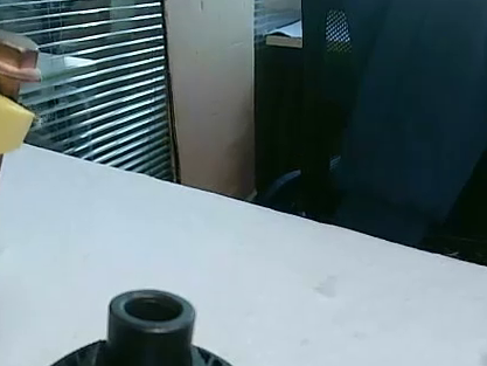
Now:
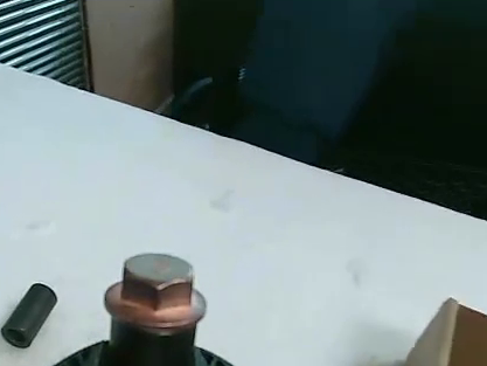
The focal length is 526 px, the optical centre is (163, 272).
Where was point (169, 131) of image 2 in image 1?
[263, 218]
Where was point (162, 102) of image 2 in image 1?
[250, 194]
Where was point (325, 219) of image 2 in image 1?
[444, 305]
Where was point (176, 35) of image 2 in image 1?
[259, 135]
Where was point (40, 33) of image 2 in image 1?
[130, 140]
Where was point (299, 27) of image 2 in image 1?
[397, 112]
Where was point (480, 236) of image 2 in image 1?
out of view
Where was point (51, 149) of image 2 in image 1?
[147, 238]
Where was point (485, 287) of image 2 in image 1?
out of view
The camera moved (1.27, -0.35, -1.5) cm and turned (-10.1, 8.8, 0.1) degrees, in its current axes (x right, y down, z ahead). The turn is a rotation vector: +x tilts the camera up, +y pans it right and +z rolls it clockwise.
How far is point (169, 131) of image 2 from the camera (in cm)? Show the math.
In image 1: (263, 218)
Lens distortion: small
With the camera's turn undone = (263, 218) rotated by (10.1, -8.8, -0.1) degrees = (183, 123)
Disparity in x = 183 − 169 = 14 px
Pixels from centre = 183 − 163 = 20 px
Depth = (focal length × move right − pixels from centre × move ahead) / disparity = (526 × 1.27 − 20 × (-1.5)) / 14 = (668.02 − (-30)) / 14 = 698.02 / 14 = 49.9 cm
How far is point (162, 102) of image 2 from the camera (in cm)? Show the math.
In image 1: (250, 194)
Lens distortion: small
With the camera's turn undone = (250, 194) rotated by (10.1, -8.8, -0.1) degrees = (170, 97)
Disparity in x = 170 − 162 = 8 px, too small to triangulate
Estimated depth ≈ 181.0 cm
